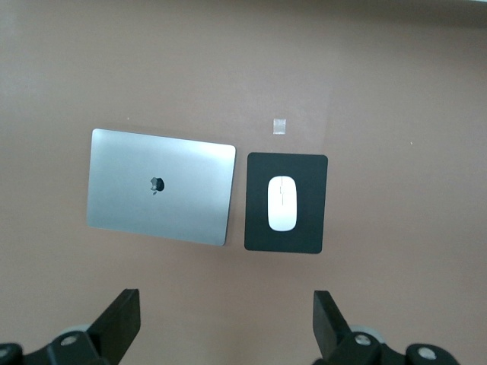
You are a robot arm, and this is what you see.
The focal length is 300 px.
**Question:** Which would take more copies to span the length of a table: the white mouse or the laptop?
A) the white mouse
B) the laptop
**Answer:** A

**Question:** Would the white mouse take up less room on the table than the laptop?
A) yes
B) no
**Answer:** A

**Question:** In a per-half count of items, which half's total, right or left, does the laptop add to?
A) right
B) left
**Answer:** B

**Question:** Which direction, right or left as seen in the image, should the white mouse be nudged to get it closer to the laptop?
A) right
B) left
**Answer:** B

